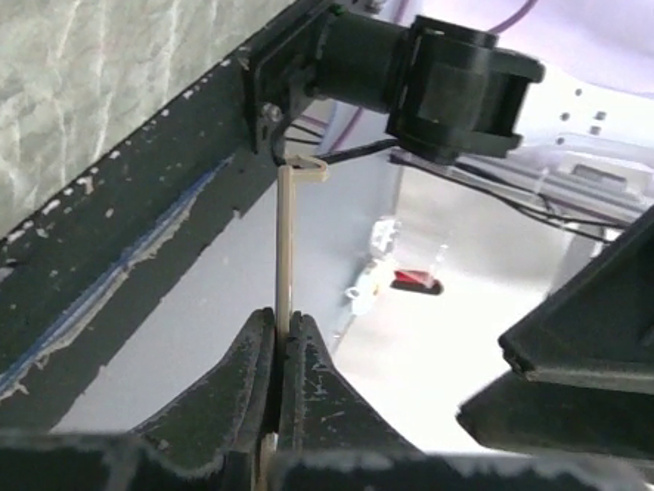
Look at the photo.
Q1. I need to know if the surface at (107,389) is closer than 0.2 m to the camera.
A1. no

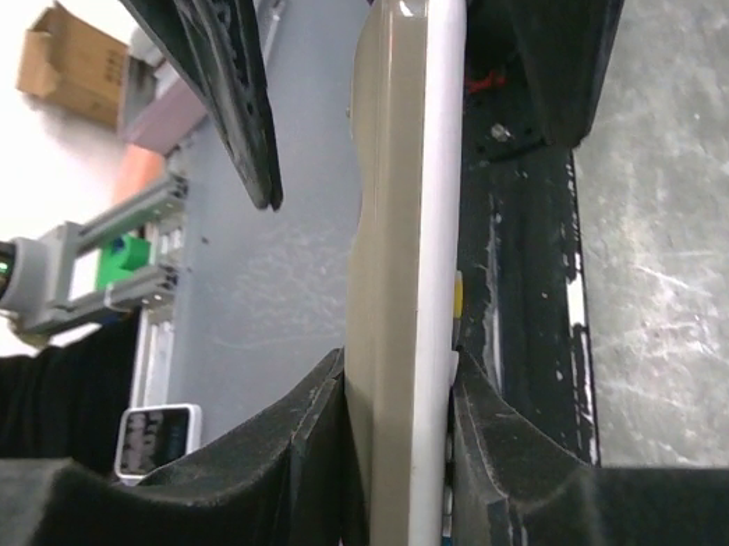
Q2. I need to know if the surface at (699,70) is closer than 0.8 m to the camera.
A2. yes

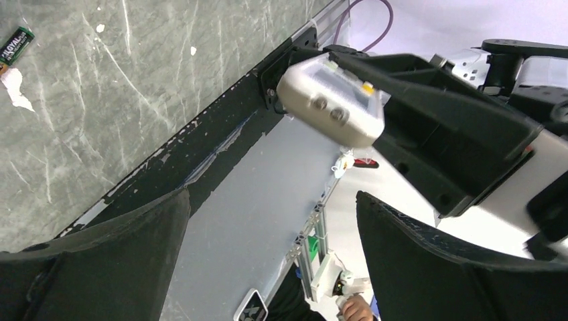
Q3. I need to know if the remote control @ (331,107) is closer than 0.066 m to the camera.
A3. no

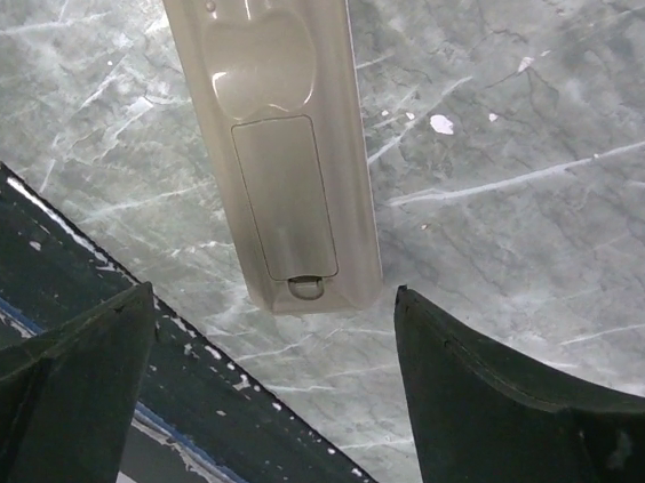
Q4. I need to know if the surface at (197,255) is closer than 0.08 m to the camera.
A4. no

